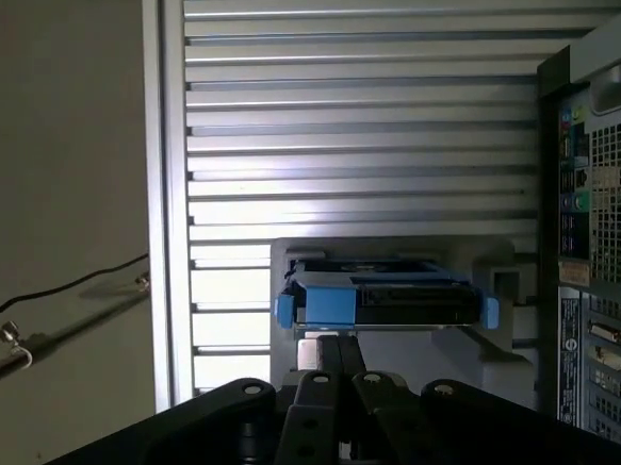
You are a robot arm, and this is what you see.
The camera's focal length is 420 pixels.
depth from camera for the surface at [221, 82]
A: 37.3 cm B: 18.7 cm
A

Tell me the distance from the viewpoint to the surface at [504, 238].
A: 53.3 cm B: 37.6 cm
B

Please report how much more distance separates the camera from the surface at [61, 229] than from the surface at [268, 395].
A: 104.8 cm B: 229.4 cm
A

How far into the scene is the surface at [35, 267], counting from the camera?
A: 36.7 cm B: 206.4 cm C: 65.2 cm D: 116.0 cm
D

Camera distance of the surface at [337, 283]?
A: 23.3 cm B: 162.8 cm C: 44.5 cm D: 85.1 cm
A

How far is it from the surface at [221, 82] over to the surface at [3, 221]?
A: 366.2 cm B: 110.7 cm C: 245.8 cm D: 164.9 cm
B

